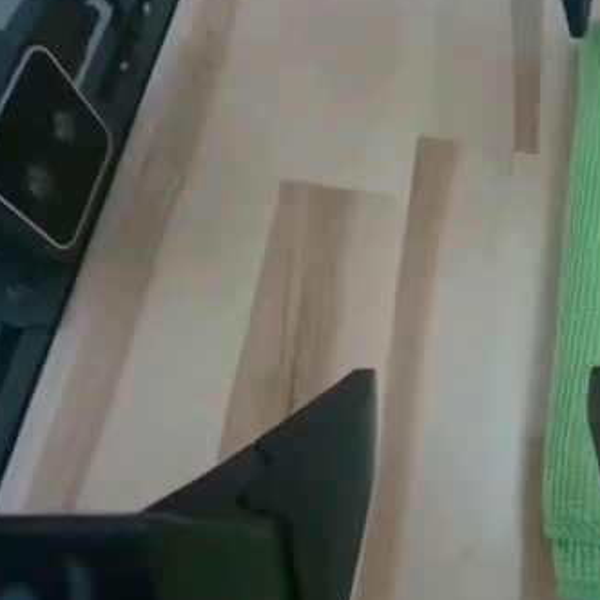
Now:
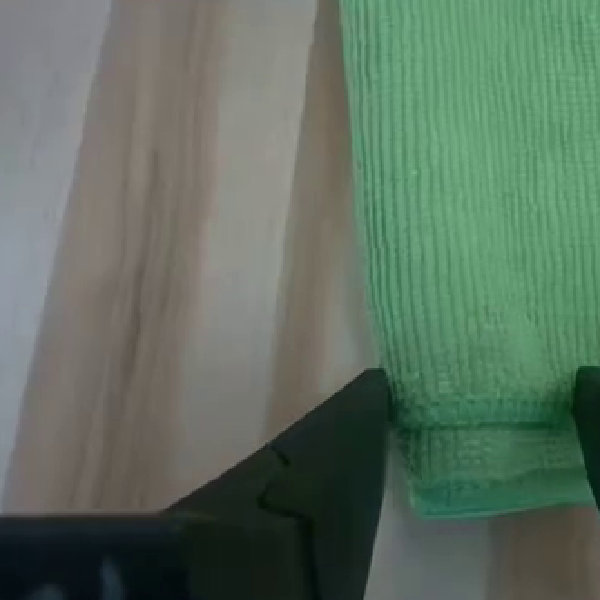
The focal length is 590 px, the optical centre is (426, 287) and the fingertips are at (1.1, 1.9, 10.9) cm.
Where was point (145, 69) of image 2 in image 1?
[298, 241]
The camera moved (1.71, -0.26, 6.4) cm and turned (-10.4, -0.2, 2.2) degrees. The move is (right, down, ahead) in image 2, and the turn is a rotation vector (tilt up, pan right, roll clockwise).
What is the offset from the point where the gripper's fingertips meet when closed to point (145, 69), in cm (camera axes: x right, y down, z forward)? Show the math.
Match in image 1: (298, 241)
Lens distortion: small
With the camera's turn undone = (298, 241) rotated by (10.4, 0.2, -2.2) degrees = (292, 136)
Disparity in x = 292 - 145 = 147 px
Pixels from centre = 292 - 426 = -134 px
Depth = (focal length * move right - pixels from centre * move ahead) / disparity = (590 * 1.71 - (-134) * 6.4) / 147 = (1008.9 - (-857.6)) / 147 = 1866.5 / 147 = 12.7 cm
Right of the camera = (x - centre x) * depth / focal length = (145 - 426) * 12.7 / 590 = -6.0 cm
Down from the camera = (y - centre y) * depth / focal length = (69 - 287) * 12.7 / 590 = -4.7 cm
From the fingertips = (right, down, depth) - fingertips = (-6.0, -4.7, 12.7) - (1.1, 1.9, 10.9) = (-7.1, -6.6, 1.8) cm
Between the fingers? no
